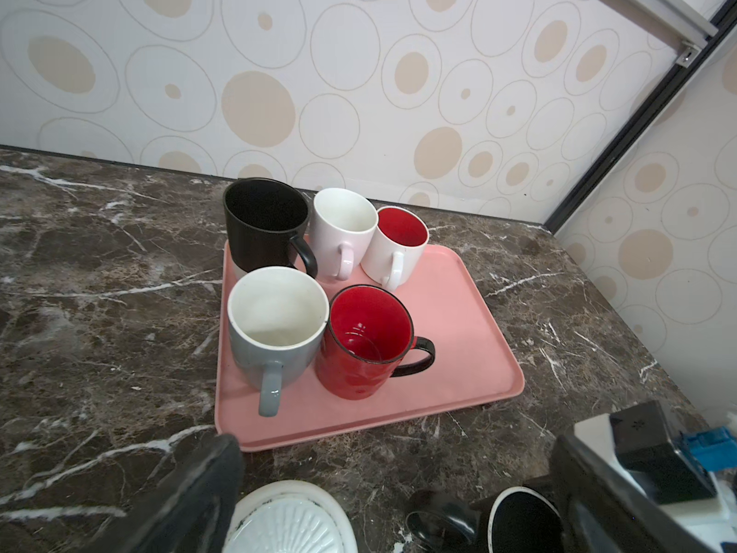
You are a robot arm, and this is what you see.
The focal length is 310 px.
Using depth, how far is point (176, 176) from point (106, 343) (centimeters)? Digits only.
26.9
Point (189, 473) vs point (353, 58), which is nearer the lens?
point (189, 473)
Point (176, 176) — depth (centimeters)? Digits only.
48.8
